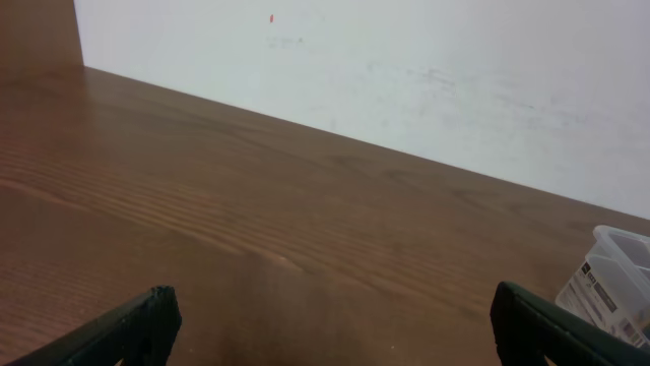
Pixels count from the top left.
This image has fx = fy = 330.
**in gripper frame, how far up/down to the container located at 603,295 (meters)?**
down: 0.151 metres

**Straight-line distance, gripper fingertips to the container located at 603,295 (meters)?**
0.332 metres

